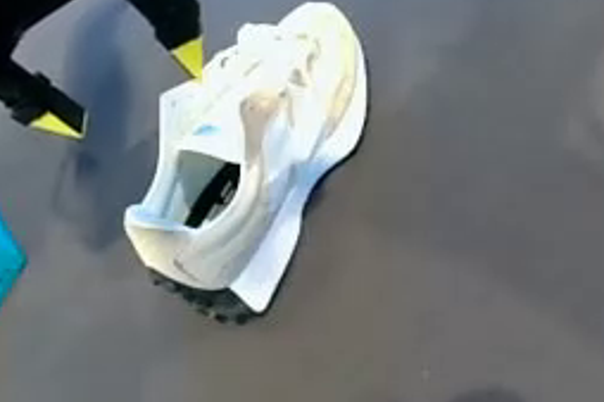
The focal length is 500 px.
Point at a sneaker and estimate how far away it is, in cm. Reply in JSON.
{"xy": [253, 148], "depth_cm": 33.0}
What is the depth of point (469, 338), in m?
0.316
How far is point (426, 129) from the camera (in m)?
0.393
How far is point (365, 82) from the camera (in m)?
0.413
